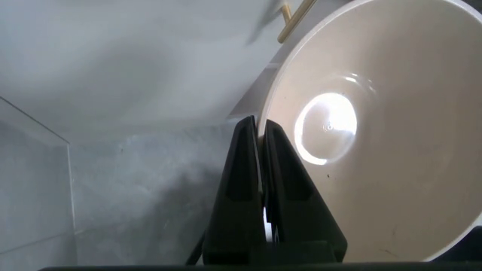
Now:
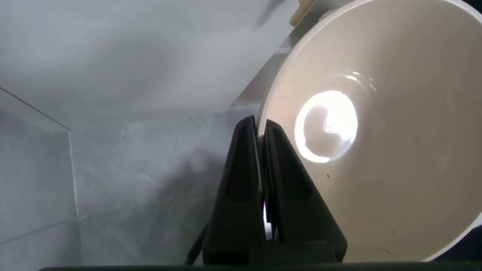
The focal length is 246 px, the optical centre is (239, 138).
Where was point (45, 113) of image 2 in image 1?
[47, 126]
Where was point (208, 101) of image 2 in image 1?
[204, 114]
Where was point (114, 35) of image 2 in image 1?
[116, 52]
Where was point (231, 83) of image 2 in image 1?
[226, 96]
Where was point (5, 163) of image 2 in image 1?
[7, 175]
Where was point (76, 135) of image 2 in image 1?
[74, 149]
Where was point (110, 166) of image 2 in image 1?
[107, 179]
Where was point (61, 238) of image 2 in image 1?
[57, 251]
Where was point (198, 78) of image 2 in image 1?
[194, 92]
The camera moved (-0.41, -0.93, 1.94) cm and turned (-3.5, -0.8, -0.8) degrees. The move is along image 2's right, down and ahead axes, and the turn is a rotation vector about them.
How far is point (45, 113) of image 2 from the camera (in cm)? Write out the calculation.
In image 1: (47, 126)
Lens distortion: small
With the camera's turn undone = (47, 126) rotated by (3.5, 0.8, 0.8) degrees = (52, 108)
Parallax in x = 52 − 45 = 7 px, too small to triangulate
Estimated depth ≈ 42.6 cm
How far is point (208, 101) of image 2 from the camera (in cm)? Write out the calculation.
In image 1: (204, 114)
Lens distortion: small
With the camera's turn undone = (204, 114) rotated by (3.5, 0.8, 0.8) degrees = (208, 98)
Parallax in y = 98 − 101 = -3 px, too small to triangulate
Estimated depth ≈ 58.0 cm
